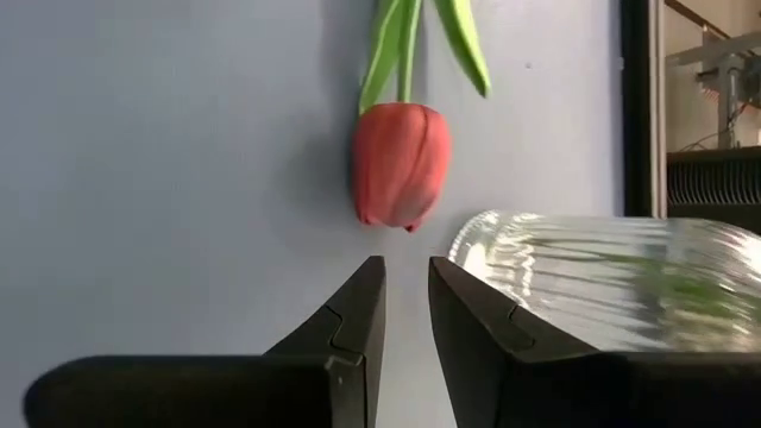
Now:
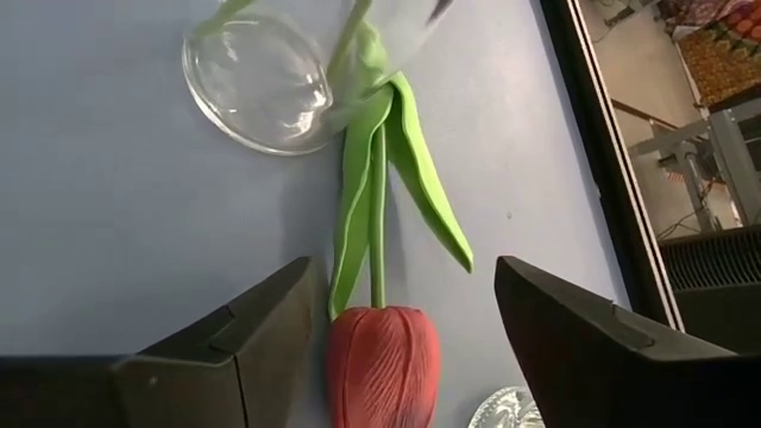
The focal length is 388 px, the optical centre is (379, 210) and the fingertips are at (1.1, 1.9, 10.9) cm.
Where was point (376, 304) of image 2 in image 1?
[401, 99]
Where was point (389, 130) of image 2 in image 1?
out of view
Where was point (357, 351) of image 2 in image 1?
[382, 133]
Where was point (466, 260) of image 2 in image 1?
[483, 86]
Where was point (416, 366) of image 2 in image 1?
[429, 152]
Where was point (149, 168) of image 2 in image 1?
out of view
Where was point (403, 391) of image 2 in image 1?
[415, 169]
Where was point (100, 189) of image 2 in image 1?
out of view
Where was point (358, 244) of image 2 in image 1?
[389, 56]
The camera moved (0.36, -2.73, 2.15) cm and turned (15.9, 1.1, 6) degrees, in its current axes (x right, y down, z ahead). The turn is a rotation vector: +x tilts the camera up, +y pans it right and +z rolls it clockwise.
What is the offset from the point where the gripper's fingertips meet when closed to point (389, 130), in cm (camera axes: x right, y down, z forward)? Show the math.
Same point in image 1: out of view, so can't triangulate
Depth by eye ~ 14.3 cm
Right of the camera = (x - centre x) * depth / focal length = (389 - 379) * 14.3 / 388 = 0.4 cm
Down from the camera = (y - centre y) * depth / focal length = (130 - 210) * 14.3 / 388 = -2.9 cm
Offset = (right, down, depth) - fingertips = (0.4, -2.9, 14.3) - (1.1, 1.9, 10.9) = (-0.7, -4.8, 3.4) cm
If I closed now, would that point be between the fingertips? no
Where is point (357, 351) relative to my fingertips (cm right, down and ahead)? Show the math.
Same point in image 1: (382, 133)
Lens distortion: small
Corrected for the turn = (382, 133) rotated by (-15.9, -1.1, -6) degrees = (372, 242)
Shift in y = 242 - 351 = -109 px
Pixels from centre = 242 - 210 = 32 px
Depth = (focal length * move down - pixels from centre * move ahead) / shift = (388 * (-2.73) - 32 * 2.15) / (-109) = (-1059.24 - 68.8) / (-109) = -1128.04 / (-109) = 10.3 cm
Right of the camera = (x - centre x) * depth / focal length = (357 - 379) * 10.3 / 388 = -0.6 cm
Down from the camera = (y - centre y) * depth / focal length = (351 - 210) * 10.3 / 388 = 3.7 cm
Offset = (right, down, depth) - fingertips = (-0.6, 3.7, 10.3) - (1.1, 1.9, 10.9) = (-1.7, 1.8, -0.6) cm
If I closed now, would that point be between the fingertips? maybe
